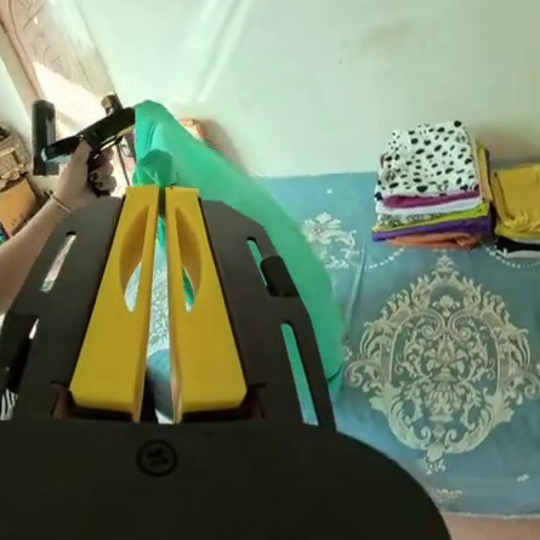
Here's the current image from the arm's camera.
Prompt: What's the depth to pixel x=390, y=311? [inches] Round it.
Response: 32

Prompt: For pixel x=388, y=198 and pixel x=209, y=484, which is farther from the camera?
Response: pixel x=388, y=198

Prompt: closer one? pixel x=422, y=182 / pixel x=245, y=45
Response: pixel x=422, y=182

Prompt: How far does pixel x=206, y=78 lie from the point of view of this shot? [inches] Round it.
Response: 50

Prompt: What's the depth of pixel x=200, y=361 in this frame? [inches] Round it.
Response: 3

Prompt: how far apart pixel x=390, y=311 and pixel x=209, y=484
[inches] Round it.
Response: 32

